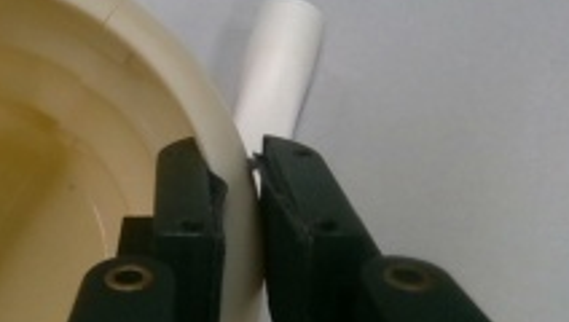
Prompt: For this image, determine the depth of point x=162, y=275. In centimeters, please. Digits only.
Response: 7.0

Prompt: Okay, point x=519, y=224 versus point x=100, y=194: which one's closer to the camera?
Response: point x=100, y=194

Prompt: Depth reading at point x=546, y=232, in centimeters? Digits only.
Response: 21.9

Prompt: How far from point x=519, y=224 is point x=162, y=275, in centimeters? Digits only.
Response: 17.5

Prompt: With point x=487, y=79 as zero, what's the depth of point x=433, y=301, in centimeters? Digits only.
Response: -16.6

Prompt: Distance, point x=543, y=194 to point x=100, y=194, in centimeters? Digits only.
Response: 15.5

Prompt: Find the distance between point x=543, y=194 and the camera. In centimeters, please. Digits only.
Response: 22.4

